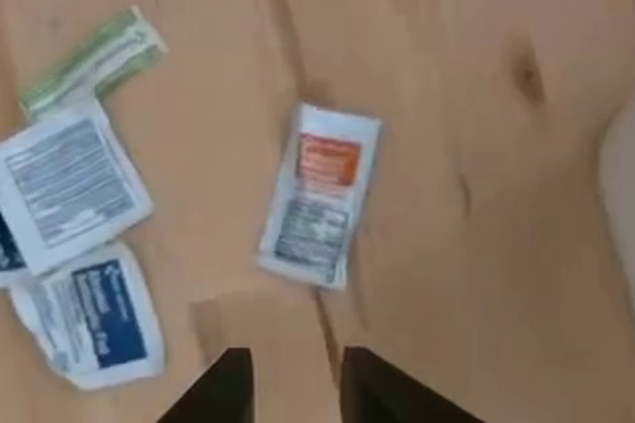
A ruler laid along the red-printed packet would read about 6.0 centimetres.
To grasp the red-printed packet, the gripper must open about 3.2 centimetres.
